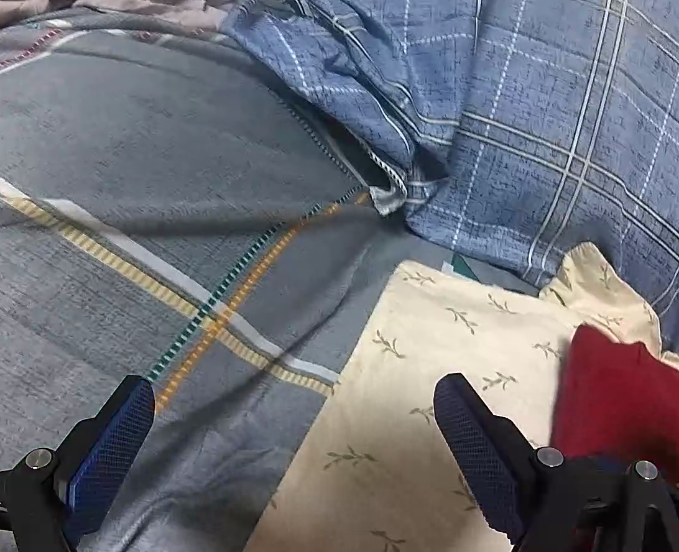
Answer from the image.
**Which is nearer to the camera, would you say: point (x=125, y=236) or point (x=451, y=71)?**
point (x=125, y=236)

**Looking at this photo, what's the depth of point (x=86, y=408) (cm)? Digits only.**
11.8

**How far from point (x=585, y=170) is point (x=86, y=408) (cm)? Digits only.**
35.6

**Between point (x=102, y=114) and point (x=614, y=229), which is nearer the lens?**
point (x=102, y=114)

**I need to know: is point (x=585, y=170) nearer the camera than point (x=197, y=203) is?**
No

